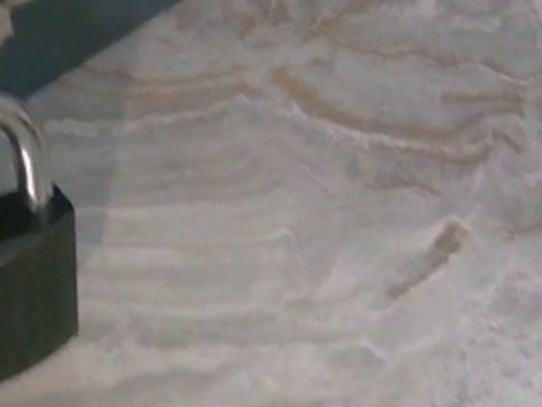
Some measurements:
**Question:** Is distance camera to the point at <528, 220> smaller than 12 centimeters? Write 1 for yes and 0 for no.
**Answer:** 0

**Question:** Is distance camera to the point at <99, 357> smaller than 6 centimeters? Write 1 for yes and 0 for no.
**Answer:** 0

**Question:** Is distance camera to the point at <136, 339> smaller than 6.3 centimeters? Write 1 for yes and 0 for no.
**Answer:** 0

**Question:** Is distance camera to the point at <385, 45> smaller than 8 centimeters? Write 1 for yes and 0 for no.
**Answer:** 0

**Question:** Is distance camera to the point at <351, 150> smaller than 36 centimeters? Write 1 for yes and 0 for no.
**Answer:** 1

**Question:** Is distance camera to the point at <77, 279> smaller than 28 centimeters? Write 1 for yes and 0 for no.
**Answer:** 1

